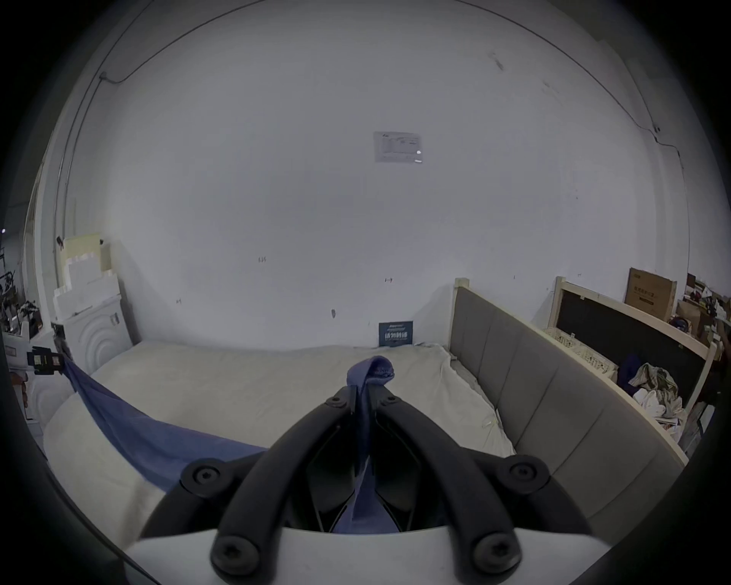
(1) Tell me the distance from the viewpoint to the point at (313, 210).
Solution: 91.9 centimetres
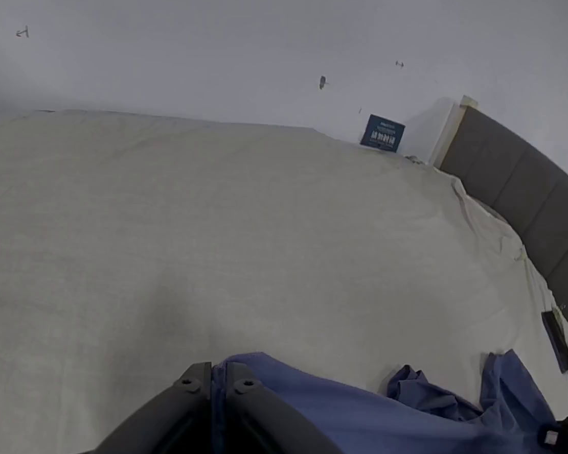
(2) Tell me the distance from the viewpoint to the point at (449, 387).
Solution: 32.1 centimetres
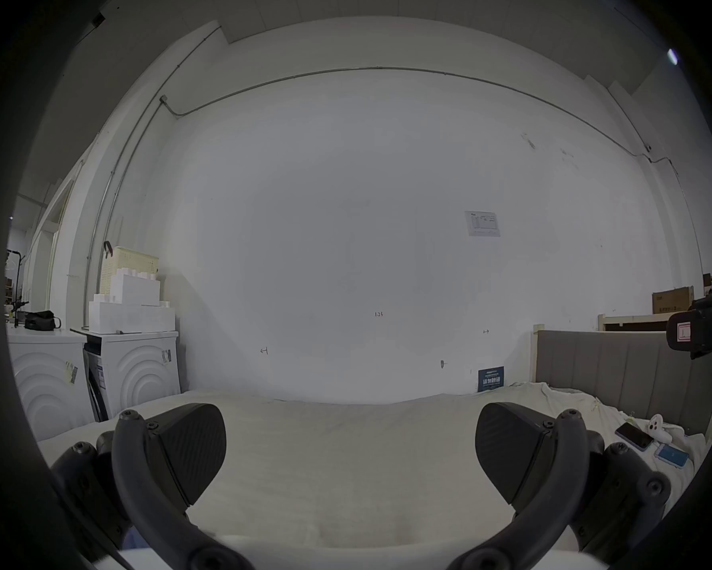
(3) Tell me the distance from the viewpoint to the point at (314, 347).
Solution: 115.6 centimetres
